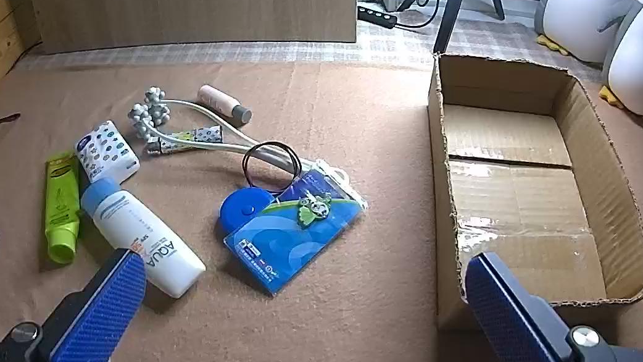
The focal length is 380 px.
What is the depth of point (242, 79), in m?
0.47
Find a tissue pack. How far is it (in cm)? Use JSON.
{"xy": [107, 150], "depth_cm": 35.6}
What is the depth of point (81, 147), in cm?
36.4
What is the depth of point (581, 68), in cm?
45.7
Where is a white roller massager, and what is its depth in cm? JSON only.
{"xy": [279, 157], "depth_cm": 34.6}
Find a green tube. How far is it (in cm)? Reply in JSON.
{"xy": [61, 205], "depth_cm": 33.1}
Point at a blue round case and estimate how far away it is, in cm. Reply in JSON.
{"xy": [243, 209], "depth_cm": 31.7}
